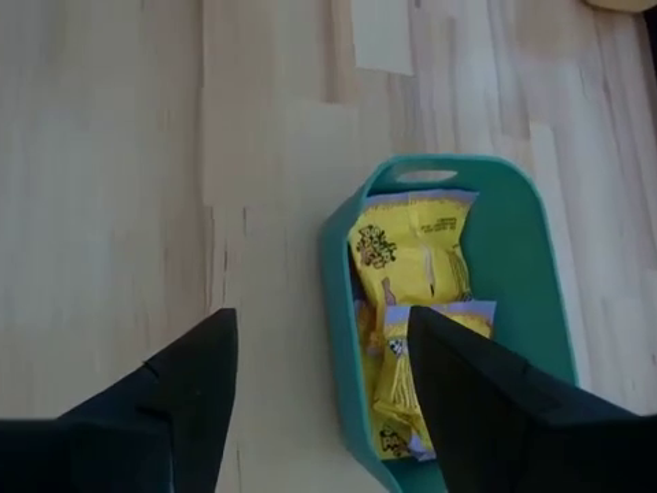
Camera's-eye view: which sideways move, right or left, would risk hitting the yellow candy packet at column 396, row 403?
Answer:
right
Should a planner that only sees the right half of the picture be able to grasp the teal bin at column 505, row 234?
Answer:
yes
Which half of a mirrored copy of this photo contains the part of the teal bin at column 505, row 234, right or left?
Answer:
left
